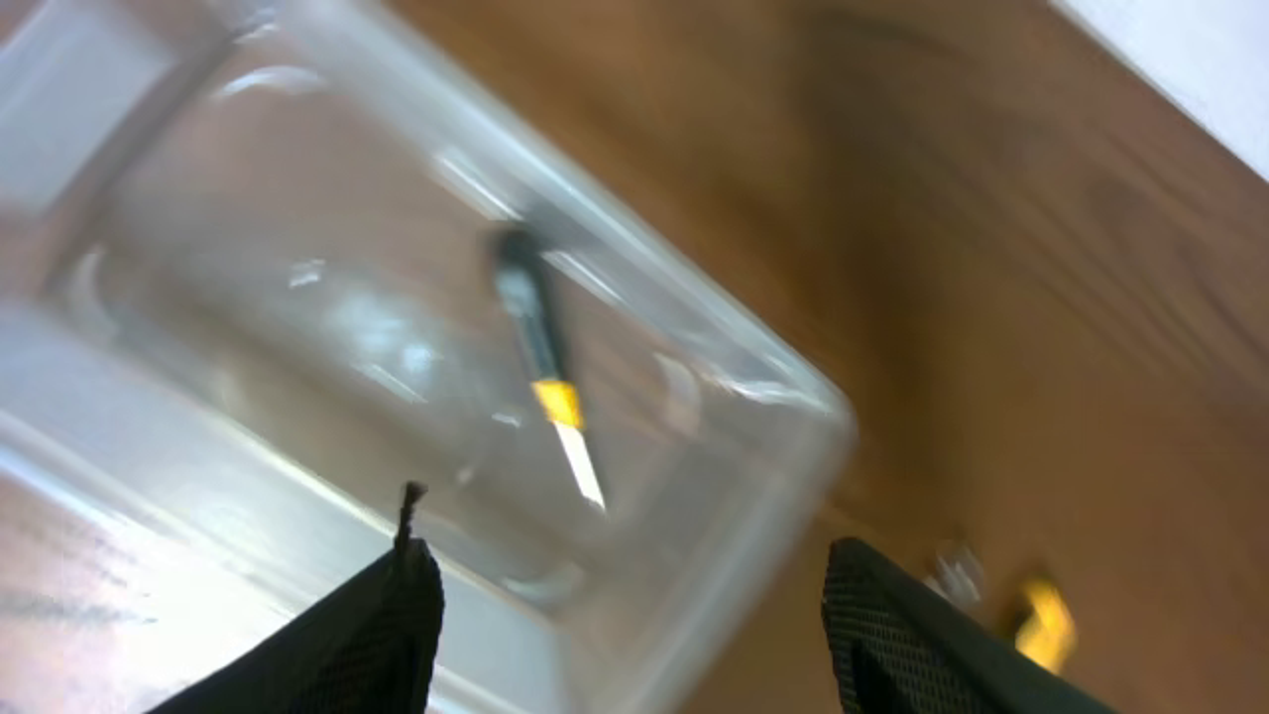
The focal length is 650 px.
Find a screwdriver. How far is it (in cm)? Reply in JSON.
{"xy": [522, 270], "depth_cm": 33.0}
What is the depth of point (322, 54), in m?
0.305
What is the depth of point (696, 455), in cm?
35.6
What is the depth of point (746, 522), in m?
0.364
